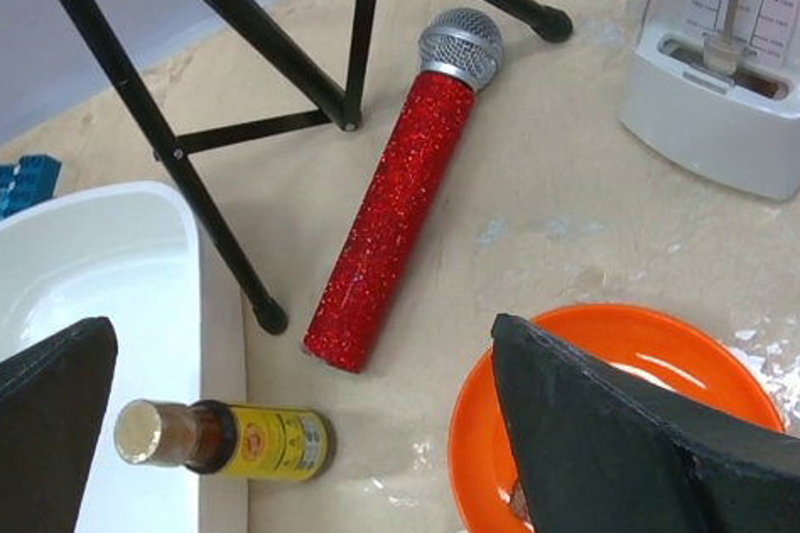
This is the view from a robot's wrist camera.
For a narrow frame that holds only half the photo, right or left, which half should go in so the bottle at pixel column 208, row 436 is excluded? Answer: right
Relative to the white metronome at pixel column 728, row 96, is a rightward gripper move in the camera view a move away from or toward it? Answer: toward
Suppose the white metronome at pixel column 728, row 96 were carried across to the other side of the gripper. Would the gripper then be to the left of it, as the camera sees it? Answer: no
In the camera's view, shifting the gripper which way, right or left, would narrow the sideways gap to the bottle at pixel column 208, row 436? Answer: left
